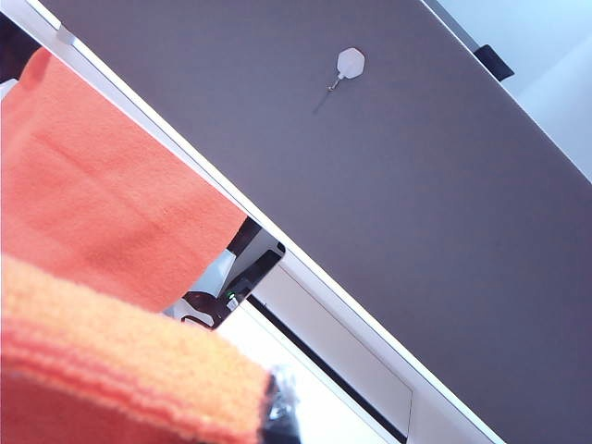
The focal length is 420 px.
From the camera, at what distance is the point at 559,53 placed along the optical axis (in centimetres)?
188.9

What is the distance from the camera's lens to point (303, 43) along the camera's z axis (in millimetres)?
470

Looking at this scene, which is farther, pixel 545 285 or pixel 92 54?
pixel 92 54

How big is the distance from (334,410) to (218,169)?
342 mm

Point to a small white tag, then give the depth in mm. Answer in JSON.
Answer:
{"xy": [351, 63], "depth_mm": 466}

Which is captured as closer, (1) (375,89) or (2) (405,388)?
(1) (375,89)

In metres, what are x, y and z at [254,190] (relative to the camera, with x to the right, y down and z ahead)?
(-0.064, -0.042, 0.582)

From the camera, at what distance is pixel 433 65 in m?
0.444

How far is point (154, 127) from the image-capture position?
1.916 ft

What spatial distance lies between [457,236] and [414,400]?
251mm

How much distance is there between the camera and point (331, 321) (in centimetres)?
58.5

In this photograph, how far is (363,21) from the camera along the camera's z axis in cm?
44.4

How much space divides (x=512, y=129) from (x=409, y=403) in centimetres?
38.7

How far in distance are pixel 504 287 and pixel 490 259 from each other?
45 millimetres

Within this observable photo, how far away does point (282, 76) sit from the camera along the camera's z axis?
1.624 feet

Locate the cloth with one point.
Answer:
[103, 213]

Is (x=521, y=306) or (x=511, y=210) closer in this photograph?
(x=511, y=210)

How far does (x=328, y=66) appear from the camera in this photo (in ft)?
1.558

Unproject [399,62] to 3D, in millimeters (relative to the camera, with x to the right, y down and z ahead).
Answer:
(105, -169, 452)
